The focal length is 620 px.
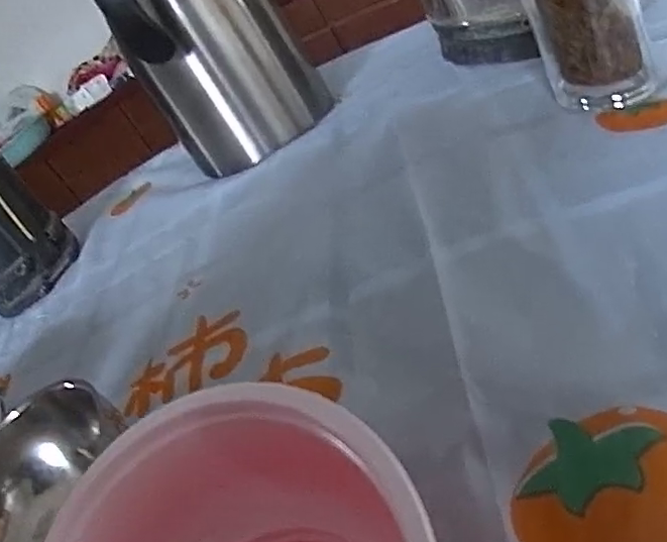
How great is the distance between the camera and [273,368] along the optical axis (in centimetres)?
27.1

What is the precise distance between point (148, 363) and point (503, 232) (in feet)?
0.67

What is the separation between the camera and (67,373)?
0.40m

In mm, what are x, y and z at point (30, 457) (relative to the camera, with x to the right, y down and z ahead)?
(-135, 72, 239)

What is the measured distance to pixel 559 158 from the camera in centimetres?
29.7

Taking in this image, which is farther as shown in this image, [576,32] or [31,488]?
[576,32]

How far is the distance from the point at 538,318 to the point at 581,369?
32 mm

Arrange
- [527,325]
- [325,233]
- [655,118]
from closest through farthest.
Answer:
[527,325] < [655,118] < [325,233]

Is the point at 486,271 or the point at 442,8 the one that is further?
the point at 442,8

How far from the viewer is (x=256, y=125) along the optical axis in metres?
0.49

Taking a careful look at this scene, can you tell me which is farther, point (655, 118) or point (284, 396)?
point (655, 118)

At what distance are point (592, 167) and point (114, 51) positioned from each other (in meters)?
2.53

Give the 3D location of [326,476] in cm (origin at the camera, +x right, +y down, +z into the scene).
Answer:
(-0.2, 4.8, 13.9)

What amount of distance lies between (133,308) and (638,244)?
0.32 m

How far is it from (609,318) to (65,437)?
0.703 feet

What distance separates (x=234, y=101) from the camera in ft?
1.56

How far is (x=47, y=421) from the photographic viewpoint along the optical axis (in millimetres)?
236

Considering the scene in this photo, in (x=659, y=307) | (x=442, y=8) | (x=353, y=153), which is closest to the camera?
(x=659, y=307)

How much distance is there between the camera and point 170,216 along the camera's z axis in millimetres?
515

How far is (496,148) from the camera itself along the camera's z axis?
0.33 meters

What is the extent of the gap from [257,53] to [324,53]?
172.9 centimetres

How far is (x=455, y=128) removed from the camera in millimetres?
377

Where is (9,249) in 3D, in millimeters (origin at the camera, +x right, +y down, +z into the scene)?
(-310, -38, 541)
